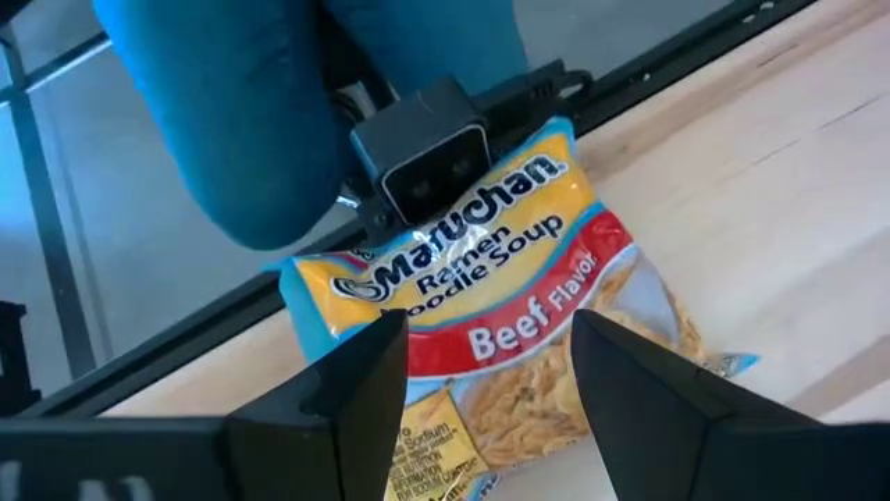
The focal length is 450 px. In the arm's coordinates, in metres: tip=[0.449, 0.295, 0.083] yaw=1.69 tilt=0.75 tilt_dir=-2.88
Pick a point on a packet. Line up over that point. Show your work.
Packet: pixel (530, 256)
Spot straight below the gripper: (497, 349)
Error right in the picture ≈ 0.012 m
Error up in the picture ≈ 0.030 m
Picture right, in the arm's axes = (cos(yaw), sin(yaw)) = (cos(1.69), sin(1.69)) = (-0.119, 0.993)
Picture up, in the arm's axes = (-sin(yaw), cos(yaw)) = (-0.993, -0.119)
Move = error right × picture right + error up × picture up = 0.012 × (-0.119, 0.993) + 0.030 × (-0.993, -0.119) = (-0.031, 0.008) m
Target = tip + move = (0.449, 0.295) + (-0.031, 0.008) = (0.418, 0.303) m
Distance to move = √((-0.031)² + 0.008²) = 0.032 m
Lined up to begin with (within 0.02 m)? 0.032 ≥ 0.02, so no
